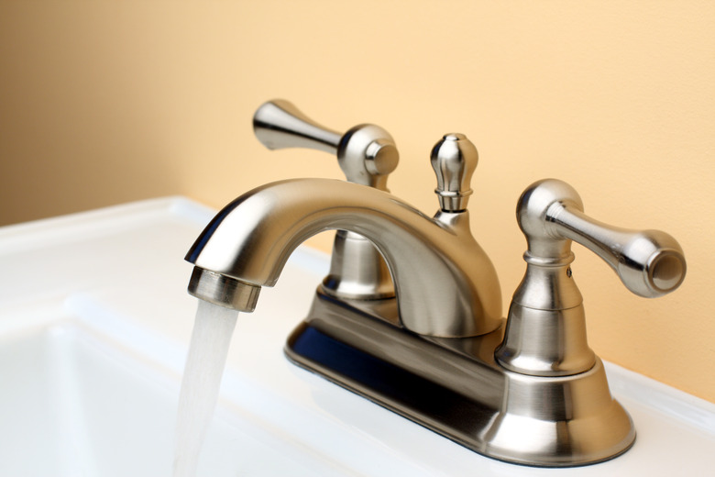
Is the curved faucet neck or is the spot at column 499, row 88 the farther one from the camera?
the spot at column 499, row 88
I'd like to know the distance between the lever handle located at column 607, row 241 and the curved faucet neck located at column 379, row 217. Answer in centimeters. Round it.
approx. 8 cm
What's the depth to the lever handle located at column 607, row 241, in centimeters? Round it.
approx. 39 cm
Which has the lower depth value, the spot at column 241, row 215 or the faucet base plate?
the spot at column 241, row 215
